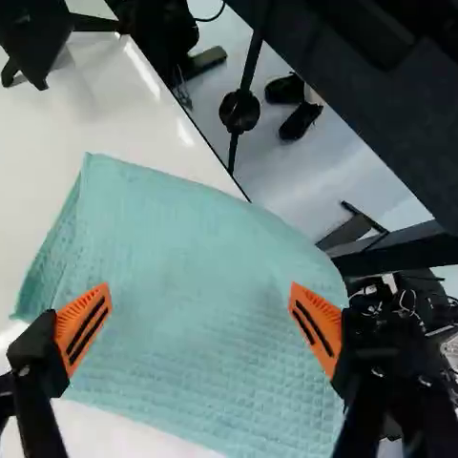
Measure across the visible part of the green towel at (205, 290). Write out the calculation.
Real size ≈ 19.3 cm
Endpoints: (155, 425), (239, 199)
Apparent size = sqrt((239 - 155)^2 + (425 - 199)^2) = 241 px
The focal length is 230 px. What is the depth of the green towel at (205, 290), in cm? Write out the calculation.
Depth = focal length * real size / apparent size = 230 * 19.3 / 241 = 18.4 cm
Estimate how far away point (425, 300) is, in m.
0.775
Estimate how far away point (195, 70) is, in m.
1.159
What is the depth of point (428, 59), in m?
0.149
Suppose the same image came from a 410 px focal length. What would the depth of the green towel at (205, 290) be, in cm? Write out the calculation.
Depth = focal length * real size / apparent size = 410 * 19.3 / 241 = 32.8 cm
